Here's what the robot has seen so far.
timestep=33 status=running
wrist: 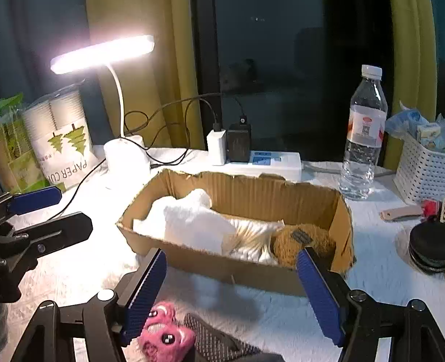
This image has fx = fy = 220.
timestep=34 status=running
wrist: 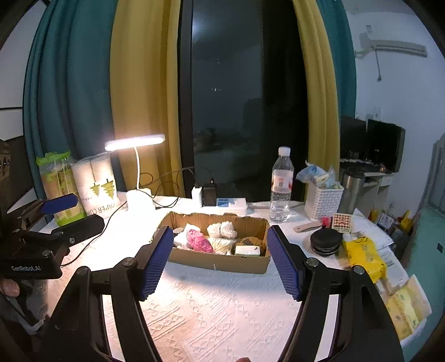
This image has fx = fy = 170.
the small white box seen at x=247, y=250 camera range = 31.2cm
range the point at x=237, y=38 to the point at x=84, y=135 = 98.7cm
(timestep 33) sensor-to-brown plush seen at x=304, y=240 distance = 23.9cm
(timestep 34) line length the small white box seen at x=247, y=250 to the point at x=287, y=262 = 24.9cm
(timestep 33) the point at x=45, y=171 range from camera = 39.0cm
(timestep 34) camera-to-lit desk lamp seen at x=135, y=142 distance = 37.4cm
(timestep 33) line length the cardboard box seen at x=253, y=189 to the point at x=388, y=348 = 26.6cm
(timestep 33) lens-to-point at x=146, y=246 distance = 24.4cm
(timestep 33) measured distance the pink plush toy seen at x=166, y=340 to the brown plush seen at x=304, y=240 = 18.1cm
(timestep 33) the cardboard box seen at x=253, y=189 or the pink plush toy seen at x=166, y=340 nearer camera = The pink plush toy
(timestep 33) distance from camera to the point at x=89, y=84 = 54.5cm
